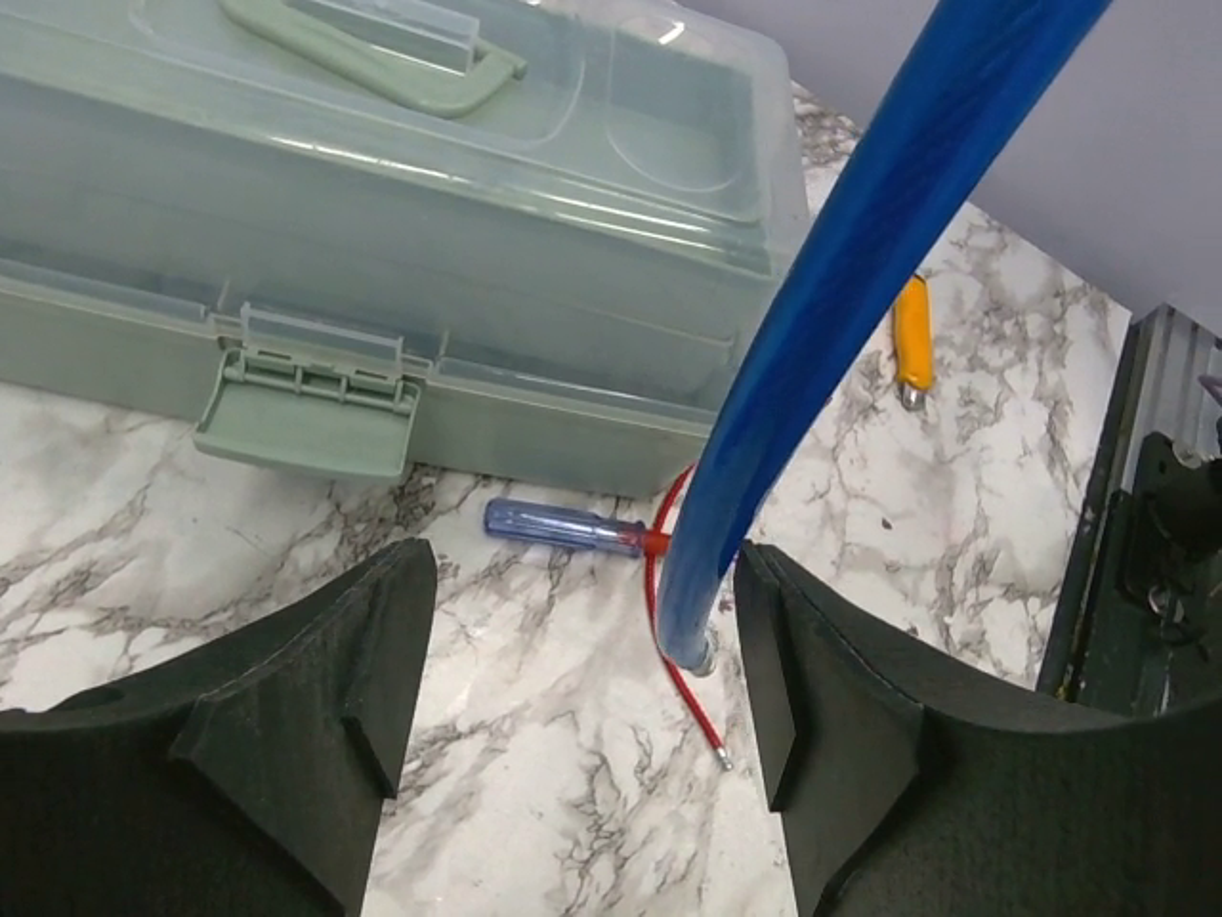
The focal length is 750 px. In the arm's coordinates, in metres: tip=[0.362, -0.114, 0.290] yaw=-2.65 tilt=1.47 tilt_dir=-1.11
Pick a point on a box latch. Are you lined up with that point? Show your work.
Box latch: at (281, 411)
Going straight down, the gripper lands at: (462, 802)
Error right in the picture ~ -0.108 m
Error up in the picture ~ 0.144 m
Picture right, in the arm's axes = (cos(yaw), sin(yaw)) = (cos(-2.65), sin(-2.65)) = (-0.882, -0.472)
Picture up, in the arm's axes = (-sin(yaw), cos(yaw)) = (0.472, -0.882)
Move = error right * picture right + error up * picture up = -0.108 * (-0.882, -0.472) + 0.144 * (0.472, -0.882) = (0.163, -0.076) m
Goal = tip + move = (0.362, -0.114) + (0.163, -0.076) = (0.525, -0.190) m
Length of the move = sqrt(0.163**2 + (-0.076)**2) = 0.180 m
Lined up (within 0.02 m)? 0.180 >= 0.02, so no
